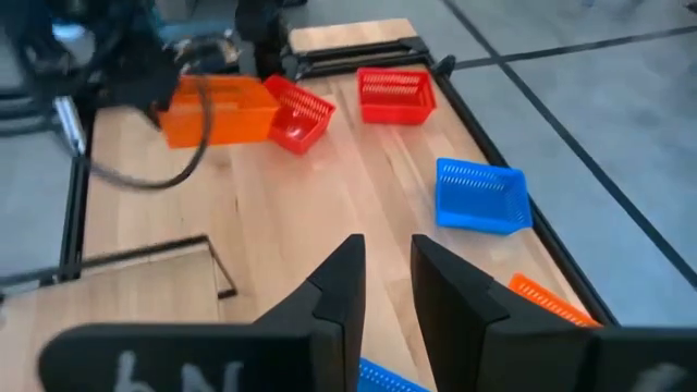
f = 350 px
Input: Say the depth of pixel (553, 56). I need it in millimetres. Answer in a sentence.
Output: The camera sees pixel (553, 56) at a depth of 2266 mm.
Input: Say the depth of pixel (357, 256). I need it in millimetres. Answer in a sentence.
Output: The camera sees pixel (357, 256) at a depth of 91 mm.
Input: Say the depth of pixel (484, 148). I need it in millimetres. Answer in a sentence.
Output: The camera sees pixel (484, 148) at a depth of 698 mm.
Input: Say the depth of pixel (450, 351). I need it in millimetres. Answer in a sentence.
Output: The camera sees pixel (450, 351) at a depth of 75 mm.
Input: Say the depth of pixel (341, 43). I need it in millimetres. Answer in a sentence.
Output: The camera sees pixel (341, 43) at a depth of 843 mm.
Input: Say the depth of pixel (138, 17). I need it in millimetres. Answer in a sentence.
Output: The camera sees pixel (138, 17) at a depth of 318 mm.
